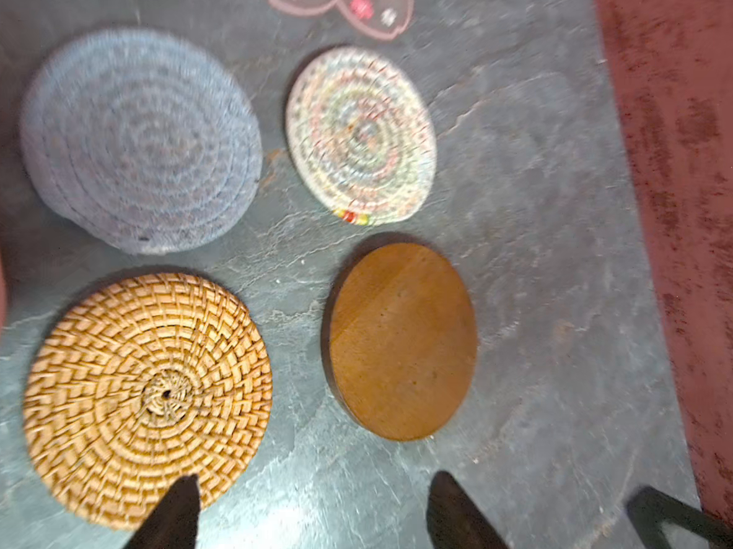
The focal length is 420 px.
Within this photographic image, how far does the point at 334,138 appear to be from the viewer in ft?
0.805

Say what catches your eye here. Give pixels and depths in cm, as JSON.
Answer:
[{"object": "tan woven rattan round coaster", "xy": [148, 398], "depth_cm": 18.3}]

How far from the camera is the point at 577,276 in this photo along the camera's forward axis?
37.1 centimetres

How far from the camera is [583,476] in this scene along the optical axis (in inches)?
13.92

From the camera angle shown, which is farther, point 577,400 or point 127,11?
point 577,400

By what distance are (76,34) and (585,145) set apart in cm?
39.0

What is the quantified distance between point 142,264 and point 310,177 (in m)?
0.099

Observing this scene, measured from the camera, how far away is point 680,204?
0.470m

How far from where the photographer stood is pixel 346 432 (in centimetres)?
24.4

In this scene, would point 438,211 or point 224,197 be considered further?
point 438,211

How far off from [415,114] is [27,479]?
0.905 feet

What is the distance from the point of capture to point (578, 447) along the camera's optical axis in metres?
0.353

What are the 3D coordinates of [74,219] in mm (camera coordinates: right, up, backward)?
(-130, 23, -170)

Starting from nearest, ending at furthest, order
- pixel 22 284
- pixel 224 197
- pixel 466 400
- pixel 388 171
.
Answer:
pixel 22 284, pixel 224 197, pixel 388 171, pixel 466 400

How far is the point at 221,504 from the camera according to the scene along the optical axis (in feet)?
0.664

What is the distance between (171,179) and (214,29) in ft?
0.281

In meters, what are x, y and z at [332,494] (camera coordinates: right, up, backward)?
(-0.021, -0.113, -0.236)

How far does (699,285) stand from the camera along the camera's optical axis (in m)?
0.473
